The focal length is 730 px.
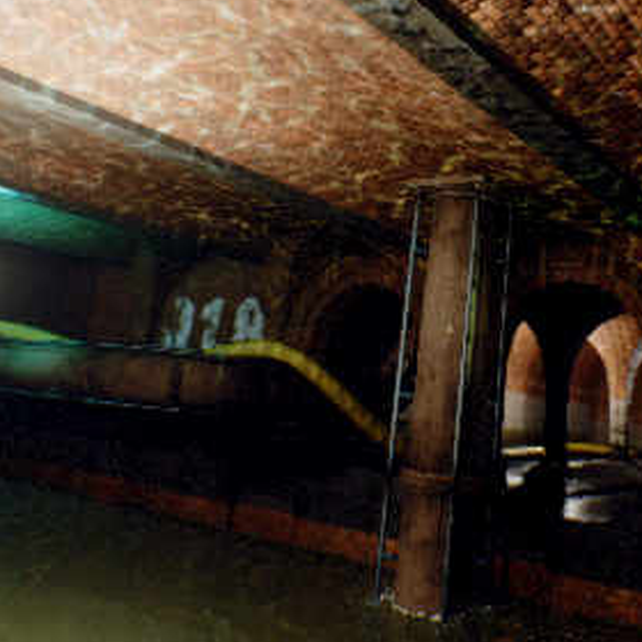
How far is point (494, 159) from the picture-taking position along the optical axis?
9.46 meters

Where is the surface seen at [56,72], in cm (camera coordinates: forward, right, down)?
(821, -282, -274)

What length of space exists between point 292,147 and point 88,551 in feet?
39.0

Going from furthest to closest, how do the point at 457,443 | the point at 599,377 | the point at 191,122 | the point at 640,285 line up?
the point at 599,377
the point at 640,285
the point at 457,443
the point at 191,122

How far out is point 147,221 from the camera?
15.5m

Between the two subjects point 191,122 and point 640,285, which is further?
point 640,285

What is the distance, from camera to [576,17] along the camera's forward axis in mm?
5440

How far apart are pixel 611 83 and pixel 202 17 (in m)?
3.98

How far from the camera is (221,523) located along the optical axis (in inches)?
625

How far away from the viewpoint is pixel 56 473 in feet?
64.7

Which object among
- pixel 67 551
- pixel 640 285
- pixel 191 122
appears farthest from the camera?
pixel 67 551

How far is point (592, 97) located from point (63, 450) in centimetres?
1626

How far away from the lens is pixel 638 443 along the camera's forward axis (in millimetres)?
32280

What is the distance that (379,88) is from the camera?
7.76 meters

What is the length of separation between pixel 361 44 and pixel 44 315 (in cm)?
2046

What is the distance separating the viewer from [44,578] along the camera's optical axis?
19.2m

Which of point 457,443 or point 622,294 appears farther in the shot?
point 622,294

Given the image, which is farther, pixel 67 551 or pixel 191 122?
pixel 67 551

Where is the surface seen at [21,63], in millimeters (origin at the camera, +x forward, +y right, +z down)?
(8036, -3099, -2770)

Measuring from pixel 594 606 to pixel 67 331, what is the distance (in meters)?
18.6

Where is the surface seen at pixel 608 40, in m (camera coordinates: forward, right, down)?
(5.75, 2.48, -2.42)

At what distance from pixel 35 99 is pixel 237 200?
5.79 metres

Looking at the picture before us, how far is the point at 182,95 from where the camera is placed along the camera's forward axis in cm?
868
